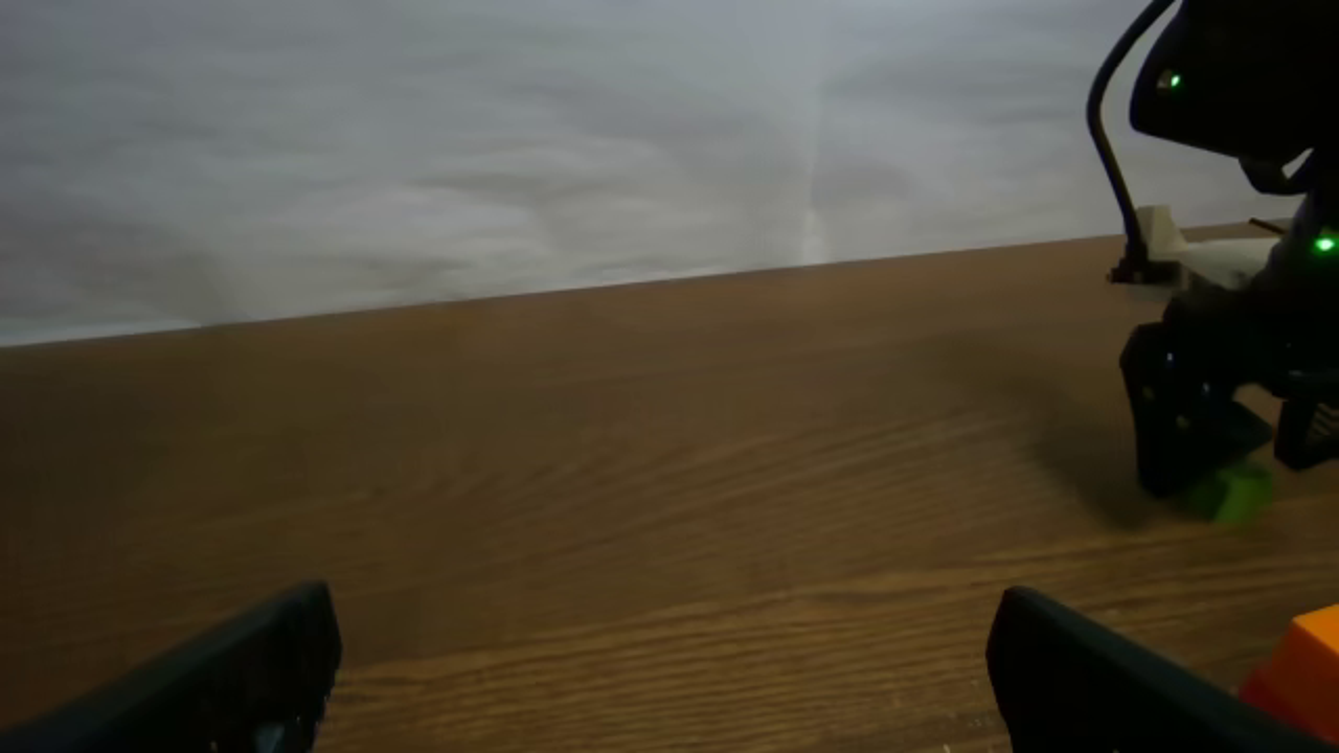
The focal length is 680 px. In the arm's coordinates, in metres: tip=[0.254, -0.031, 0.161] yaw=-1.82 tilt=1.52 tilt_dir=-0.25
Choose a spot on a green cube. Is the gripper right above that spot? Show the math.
Green cube: pixel (1239, 492)
Spot straight below the gripper: below the picture
Gap right in the picture ≈ 0.280 m
Gap up in the picture ≈ 0.218 m
Picture right, in the arm's axes = (cos(yaw), sin(yaw)) = (cos(-1.82), sin(-1.82)) = (-0.247, -0.969)
Picture up, in the arm's axes = (-sin(yaw), cos(yaw)) = (0.969, -0.247)
Move = gap right · picture right + gap up · picture up = 0.280 · (-0.247, -0.969) + 0.218 · (0.969, -0.247) = (0.142, -0.325) m
Goal = tip + move = (0.254, -0.031) + (0.142, -0.325) = (0.396, -0.356) m
Length of the move = √(0.142² + (-0.325)²) = 0.355 m
Lined up (within 0.02 m)? 0.355 ≥ 0.02, so no
